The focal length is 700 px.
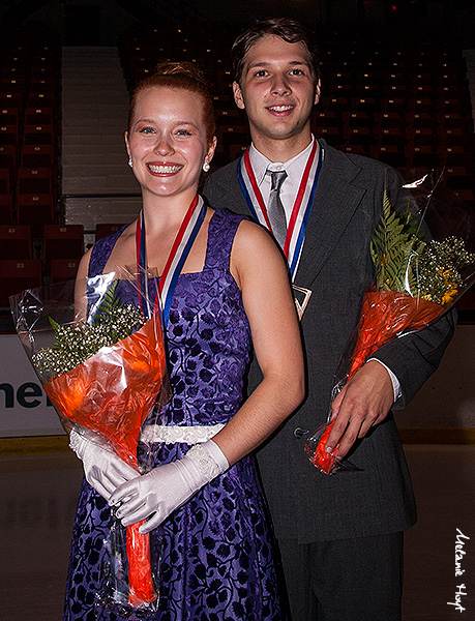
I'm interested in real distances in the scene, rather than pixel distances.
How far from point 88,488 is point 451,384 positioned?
166 inches

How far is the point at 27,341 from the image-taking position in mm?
1348

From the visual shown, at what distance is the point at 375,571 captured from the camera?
5.44 feet

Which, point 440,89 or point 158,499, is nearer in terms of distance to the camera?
point 158,499

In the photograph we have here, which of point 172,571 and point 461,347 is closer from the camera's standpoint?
point 172,571

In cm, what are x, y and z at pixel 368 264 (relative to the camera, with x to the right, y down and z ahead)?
(32, -11, 173)

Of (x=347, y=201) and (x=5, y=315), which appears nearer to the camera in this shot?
(x=347, y=201)

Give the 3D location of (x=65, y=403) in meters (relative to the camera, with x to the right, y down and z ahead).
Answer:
(-0.31, 0.17, 1.26)

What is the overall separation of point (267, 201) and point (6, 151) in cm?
710

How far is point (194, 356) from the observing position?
4.76 ft

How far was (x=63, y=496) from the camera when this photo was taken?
4.34 m

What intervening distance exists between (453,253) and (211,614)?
0.90 m

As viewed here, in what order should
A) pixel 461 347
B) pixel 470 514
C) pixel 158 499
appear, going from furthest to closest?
pixel 461 347, pixel 470 514, pixel 158 499

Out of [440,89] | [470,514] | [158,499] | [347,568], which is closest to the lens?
[158,499]

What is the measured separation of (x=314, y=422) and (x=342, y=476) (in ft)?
0.48

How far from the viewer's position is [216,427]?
4.71ft

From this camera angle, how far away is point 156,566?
53.1 inches

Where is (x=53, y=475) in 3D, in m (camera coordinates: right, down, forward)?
(-1.26, 1.13, 4.80)

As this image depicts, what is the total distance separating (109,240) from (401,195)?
0.70 metres

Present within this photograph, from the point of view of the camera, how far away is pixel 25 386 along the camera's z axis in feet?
16.3

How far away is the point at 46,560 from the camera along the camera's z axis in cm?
340

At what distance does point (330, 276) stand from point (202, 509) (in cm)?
65

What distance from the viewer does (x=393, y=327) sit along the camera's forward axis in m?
1.51
